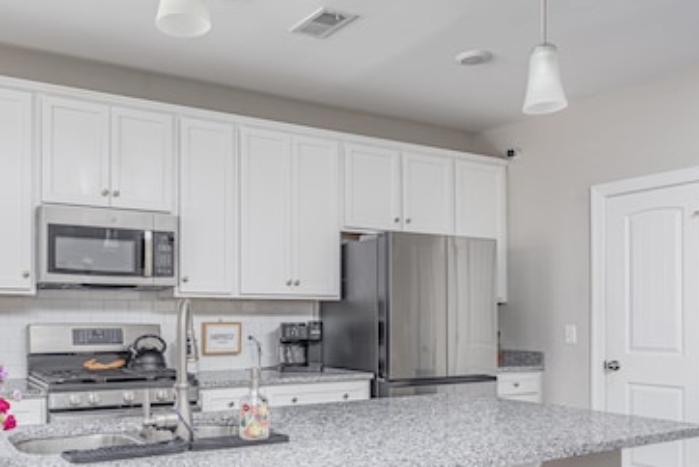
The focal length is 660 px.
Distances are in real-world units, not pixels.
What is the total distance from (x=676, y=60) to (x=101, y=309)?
3.56 metres

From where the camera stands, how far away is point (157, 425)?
63.0 inches

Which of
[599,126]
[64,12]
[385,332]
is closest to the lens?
[64,12]

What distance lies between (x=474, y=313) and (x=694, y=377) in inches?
49.0

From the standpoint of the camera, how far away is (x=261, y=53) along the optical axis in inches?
148

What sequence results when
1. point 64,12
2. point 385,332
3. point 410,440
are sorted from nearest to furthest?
1. point 410,440
2. point 64,12
3. point 385,332

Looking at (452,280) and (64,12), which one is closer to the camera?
(64,12)

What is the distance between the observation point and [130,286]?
340 cm

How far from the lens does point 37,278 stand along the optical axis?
3172 millimetres

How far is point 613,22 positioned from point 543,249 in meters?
1.79

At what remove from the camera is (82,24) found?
10.8 ft

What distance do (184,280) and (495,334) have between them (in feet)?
6.80

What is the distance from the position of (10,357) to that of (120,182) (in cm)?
112

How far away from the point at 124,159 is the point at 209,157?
0.52 metres

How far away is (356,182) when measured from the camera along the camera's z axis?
4421 mm

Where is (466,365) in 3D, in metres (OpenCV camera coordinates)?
(0.71, 0.83, 4.25)

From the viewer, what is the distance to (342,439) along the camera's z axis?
65.2 inches

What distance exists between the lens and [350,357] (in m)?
4.13

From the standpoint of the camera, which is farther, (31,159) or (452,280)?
(452,280)

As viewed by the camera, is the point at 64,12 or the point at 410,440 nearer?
the point at 410,440

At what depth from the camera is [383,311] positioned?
395cm

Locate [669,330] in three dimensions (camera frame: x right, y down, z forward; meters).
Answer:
(1.86, 0.60, 4.24)

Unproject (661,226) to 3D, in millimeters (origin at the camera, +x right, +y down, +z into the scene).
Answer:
(1830, -18, 4341)
